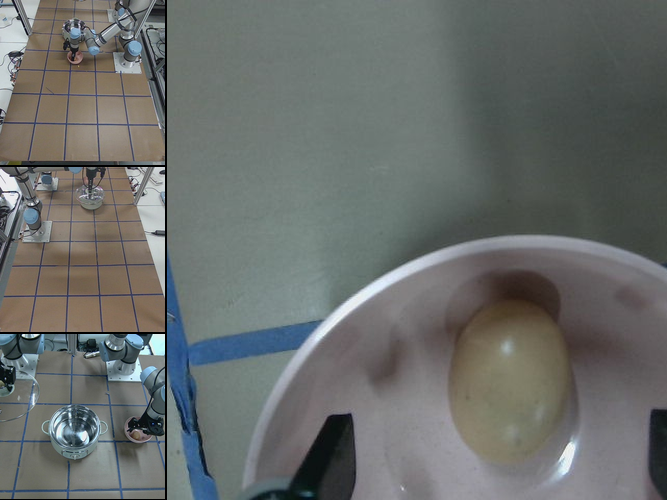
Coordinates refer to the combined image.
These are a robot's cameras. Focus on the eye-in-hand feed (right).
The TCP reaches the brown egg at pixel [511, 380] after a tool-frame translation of 5mm right, 15mm up and 1mm forward.
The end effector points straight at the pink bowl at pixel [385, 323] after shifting 39mm left and 31mm up.
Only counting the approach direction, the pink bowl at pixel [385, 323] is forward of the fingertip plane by 13mm.
